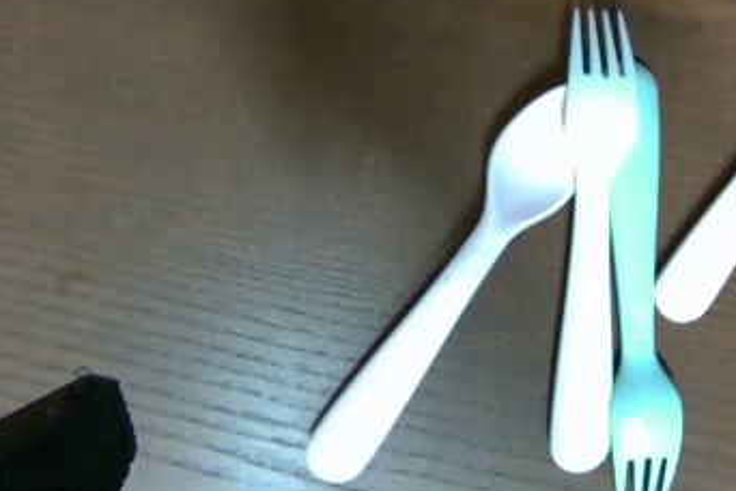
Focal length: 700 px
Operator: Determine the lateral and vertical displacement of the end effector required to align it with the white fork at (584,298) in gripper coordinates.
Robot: 0.048 meters right; 0.076 meters down
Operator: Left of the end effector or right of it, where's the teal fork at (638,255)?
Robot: Right
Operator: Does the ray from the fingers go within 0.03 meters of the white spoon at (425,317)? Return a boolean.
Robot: False
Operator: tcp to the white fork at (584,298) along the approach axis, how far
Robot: 0.129 meters
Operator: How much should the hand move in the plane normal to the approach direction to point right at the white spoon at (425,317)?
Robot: 0.007 meters left; 0.078 meters down
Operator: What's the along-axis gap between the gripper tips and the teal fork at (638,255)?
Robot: 0.137 meters
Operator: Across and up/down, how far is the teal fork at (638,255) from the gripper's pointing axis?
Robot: 0.067 meters right; 0.063 meters down
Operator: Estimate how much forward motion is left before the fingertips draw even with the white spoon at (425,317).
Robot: 0.121 meters
